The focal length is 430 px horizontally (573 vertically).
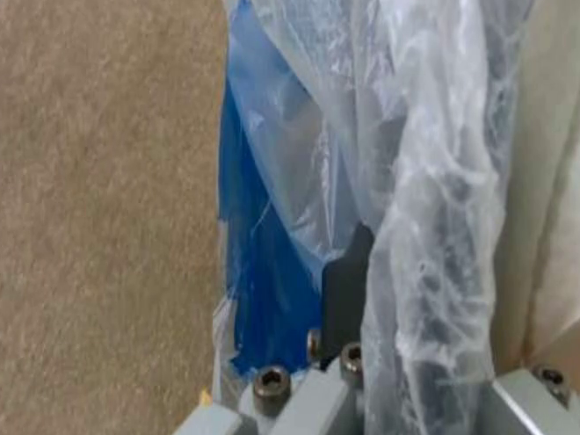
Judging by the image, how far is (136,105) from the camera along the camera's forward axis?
46.6 centimetres

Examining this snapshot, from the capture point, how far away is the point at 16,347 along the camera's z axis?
0.406m

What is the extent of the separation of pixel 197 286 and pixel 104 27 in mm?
231

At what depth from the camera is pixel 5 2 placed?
0.481 metres

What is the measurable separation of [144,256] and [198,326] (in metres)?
0.073

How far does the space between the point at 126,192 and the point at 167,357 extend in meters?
0.129

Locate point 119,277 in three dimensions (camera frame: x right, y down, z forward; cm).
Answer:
(-16.2, 4.3, 42.6)

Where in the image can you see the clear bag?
(410,155)

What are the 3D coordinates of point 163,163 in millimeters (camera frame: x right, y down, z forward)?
(-126, -40, 455)

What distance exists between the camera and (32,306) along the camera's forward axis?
1.362ft

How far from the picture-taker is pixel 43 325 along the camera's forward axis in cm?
41.2

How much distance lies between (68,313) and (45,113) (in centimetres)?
15.3

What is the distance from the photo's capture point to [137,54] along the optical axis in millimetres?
479

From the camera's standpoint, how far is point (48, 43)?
474 mm

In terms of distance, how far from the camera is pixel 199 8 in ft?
1.635
